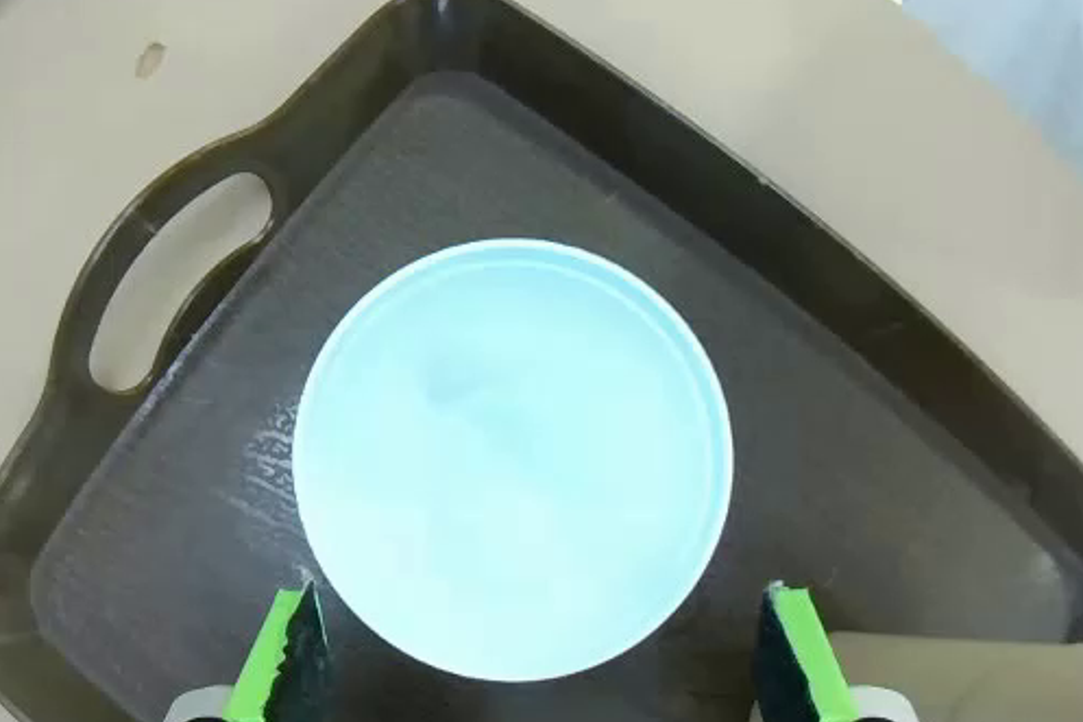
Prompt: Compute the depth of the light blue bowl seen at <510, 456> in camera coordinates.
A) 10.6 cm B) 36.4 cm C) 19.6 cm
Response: C

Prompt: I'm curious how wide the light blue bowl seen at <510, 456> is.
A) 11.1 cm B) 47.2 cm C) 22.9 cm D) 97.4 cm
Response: A

